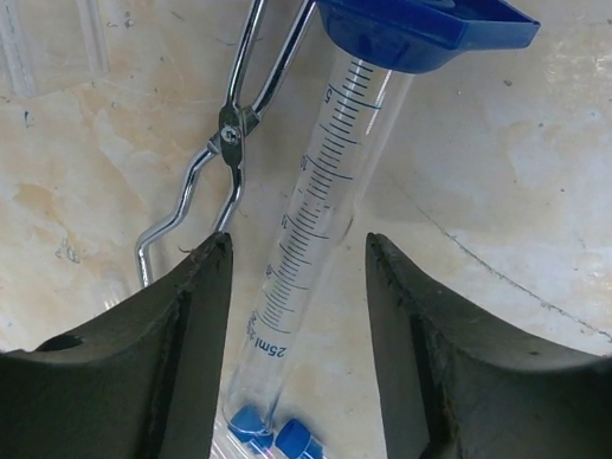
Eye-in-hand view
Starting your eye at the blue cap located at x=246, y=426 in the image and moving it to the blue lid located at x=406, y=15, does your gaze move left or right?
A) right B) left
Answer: A)
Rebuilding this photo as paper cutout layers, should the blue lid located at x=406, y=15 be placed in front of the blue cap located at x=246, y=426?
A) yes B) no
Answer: A)
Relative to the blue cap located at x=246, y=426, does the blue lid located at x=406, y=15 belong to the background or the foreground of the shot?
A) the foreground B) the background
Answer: A)
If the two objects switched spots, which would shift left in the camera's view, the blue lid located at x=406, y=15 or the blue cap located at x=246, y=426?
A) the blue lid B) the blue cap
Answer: A)
